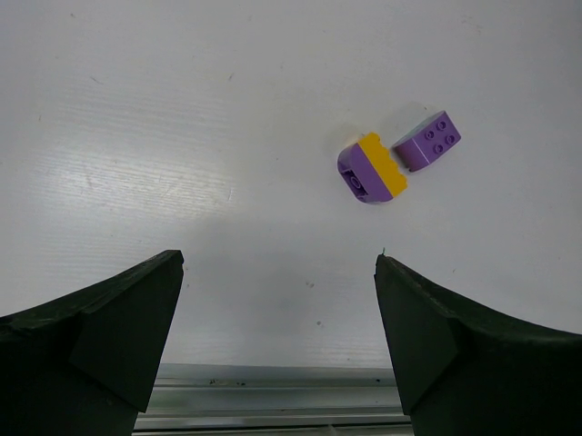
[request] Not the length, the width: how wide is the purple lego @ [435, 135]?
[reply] 3.5 cm.
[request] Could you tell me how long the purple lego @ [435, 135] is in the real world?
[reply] 5.9 cm.
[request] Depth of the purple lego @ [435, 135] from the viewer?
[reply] 33.8 cm.
